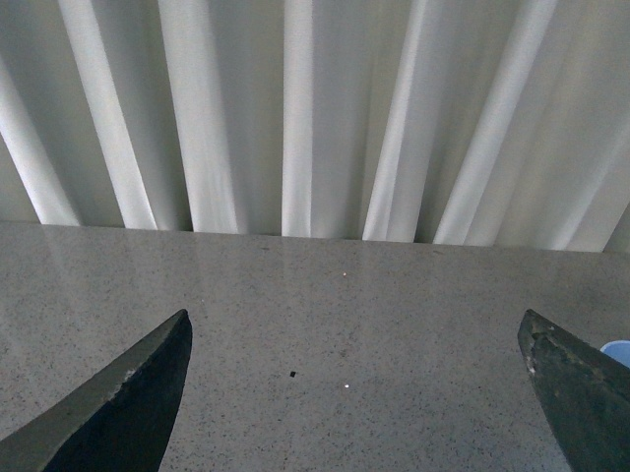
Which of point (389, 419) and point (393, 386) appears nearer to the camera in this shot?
point (389, 419)

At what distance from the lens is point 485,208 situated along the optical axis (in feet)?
2.013

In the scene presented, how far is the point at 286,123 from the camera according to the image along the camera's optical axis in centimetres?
53.7

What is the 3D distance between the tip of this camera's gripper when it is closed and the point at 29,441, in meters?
0.068

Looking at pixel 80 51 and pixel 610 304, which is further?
pixel 610 304

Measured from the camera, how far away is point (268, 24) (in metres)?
0.502

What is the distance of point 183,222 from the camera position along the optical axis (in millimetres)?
686

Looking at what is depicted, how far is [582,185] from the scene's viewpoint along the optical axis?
1.919 ft

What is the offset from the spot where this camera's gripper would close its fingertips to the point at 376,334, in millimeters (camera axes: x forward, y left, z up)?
(370, -65, -90)

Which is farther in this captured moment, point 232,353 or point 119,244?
point 119,244

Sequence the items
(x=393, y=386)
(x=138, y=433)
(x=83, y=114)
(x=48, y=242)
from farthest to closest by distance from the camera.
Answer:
(x=48, y=242), (x=83, y=114), (x=393, y=386), (x=138, y=433)

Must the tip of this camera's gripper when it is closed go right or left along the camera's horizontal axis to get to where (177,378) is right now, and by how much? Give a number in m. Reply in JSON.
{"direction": "left", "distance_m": 0.040}

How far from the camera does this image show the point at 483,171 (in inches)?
22.20

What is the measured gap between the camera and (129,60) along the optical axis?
51.7 cm

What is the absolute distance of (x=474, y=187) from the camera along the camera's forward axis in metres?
0.581

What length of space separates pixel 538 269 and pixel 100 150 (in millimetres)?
703

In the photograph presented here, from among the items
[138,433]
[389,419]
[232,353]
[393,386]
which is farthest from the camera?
[232,353]

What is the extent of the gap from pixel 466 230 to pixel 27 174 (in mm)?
705

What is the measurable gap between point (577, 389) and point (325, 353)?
0.379 metres

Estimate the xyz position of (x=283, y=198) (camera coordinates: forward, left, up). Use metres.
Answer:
(0.613, 0.049, 0.068)

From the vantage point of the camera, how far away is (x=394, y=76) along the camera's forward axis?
0.522m

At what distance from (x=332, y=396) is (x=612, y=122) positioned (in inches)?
20.34

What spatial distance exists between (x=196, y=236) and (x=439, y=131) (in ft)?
1.350

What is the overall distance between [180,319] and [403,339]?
1.339 feet

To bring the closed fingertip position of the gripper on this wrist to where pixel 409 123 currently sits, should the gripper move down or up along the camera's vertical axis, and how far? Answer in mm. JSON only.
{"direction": "up", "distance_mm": 179}

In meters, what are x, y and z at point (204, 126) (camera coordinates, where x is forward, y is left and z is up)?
(0.547, 0.154, 0.161)

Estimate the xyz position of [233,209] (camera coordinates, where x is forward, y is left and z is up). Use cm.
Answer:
(62.6, 12.9, 5.1)
